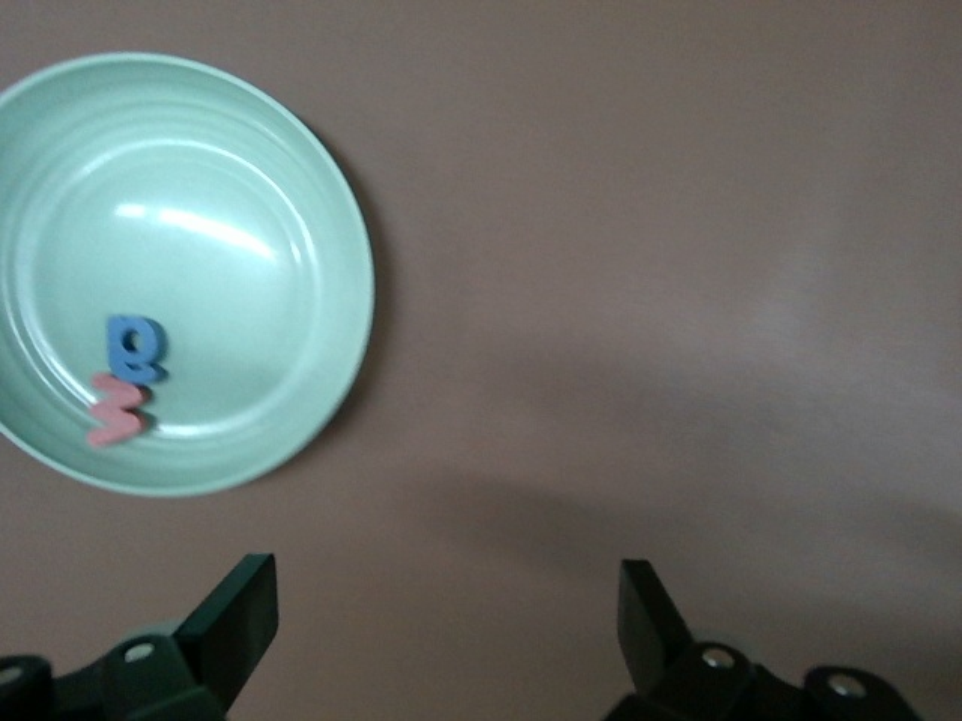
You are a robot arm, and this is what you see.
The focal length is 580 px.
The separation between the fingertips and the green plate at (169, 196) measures 23 cm.
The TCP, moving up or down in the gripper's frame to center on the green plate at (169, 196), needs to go 13 cm up.
